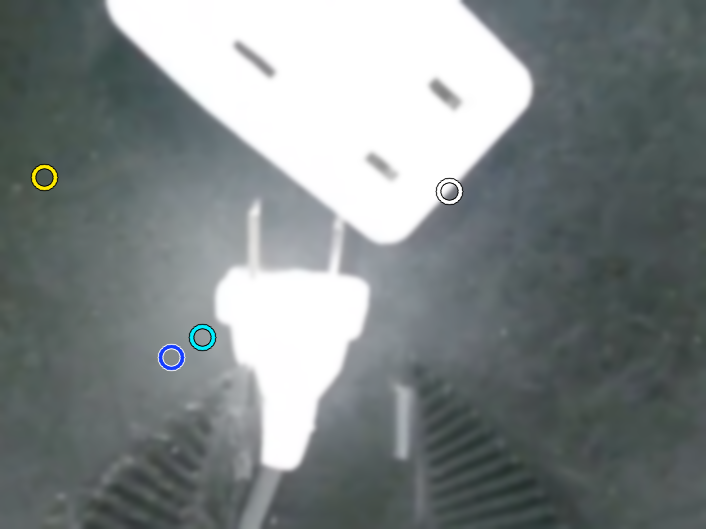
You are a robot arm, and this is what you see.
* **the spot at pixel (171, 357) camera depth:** 4.8 inches
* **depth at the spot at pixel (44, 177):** 4.3 inches
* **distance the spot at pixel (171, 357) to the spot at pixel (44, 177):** 1.5 inches
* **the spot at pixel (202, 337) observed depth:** 4.8 inches
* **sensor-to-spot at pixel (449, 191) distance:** 4.5 inches
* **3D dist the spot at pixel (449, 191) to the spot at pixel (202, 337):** 1.9 inches
